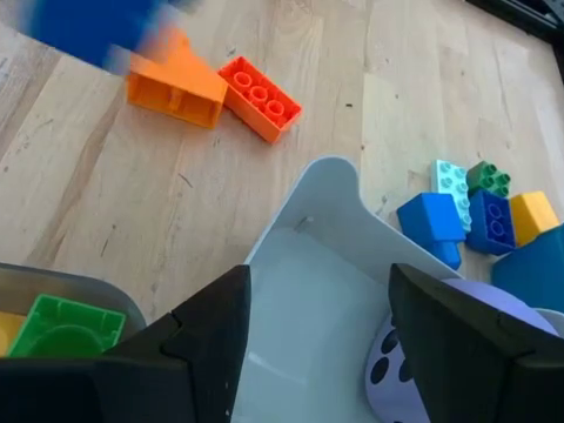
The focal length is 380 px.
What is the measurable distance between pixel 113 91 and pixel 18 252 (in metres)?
0.123

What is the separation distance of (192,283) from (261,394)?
0.075 m

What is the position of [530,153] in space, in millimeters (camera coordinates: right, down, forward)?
(271, -63, 411)

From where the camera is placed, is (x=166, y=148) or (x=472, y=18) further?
(x=472, y=18)

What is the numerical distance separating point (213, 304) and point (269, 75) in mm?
277

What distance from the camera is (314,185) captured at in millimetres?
216

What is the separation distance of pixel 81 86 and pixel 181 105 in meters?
0.067

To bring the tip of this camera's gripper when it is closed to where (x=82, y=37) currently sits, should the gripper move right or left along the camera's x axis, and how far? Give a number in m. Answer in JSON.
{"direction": "left", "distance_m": 0.047}

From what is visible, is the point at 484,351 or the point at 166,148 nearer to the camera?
the point at 484,351

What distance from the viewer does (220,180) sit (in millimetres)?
263

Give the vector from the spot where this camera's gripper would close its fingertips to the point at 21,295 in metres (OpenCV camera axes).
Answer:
(-0.107, 0.012, 0.031)

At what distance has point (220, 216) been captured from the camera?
25.2 centimetres

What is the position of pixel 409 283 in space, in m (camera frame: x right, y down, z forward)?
(0.030, 0.017, 0.090)

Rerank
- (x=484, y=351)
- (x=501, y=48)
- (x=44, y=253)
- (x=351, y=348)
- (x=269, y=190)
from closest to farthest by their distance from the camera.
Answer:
1. (x=484, y=351)
2. (x=44, y=253)
3. (x=351, y=348)
4. (x=269, y=190)
5. (x=501, y=48)

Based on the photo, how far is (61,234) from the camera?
0.213m

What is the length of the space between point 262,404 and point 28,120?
0.726ft

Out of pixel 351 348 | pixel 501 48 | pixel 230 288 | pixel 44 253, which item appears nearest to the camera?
pixel 230 288

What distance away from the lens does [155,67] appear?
0.244 metres

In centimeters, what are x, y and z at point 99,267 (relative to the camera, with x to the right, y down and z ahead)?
(-10.3, 3.2, 21.3)

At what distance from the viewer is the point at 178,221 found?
24.1cm

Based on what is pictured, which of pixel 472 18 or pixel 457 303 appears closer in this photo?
pixel 457 303

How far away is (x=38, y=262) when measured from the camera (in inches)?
8.01

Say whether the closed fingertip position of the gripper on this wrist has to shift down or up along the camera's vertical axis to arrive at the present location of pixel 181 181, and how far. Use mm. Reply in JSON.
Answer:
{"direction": "up", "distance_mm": 39}

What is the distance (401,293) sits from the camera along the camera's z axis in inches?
3.77

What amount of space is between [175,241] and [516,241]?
0.943 feet

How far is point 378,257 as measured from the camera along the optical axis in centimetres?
25.1

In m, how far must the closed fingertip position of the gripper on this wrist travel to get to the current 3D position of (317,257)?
0.155
